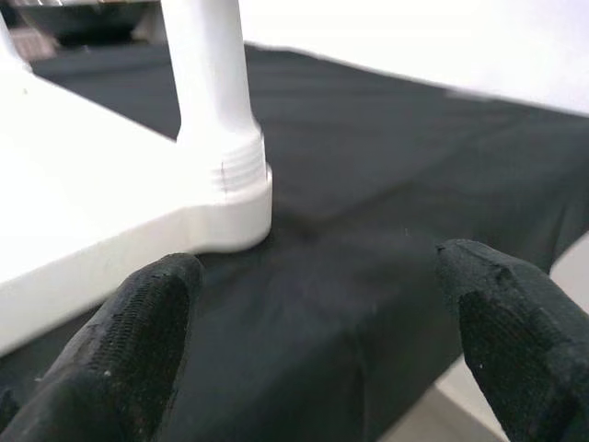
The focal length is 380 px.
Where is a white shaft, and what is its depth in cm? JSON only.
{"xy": [203, 28], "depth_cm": 17.3}
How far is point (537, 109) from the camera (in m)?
0.49
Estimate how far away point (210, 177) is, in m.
0.20
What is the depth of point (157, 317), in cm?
7.4
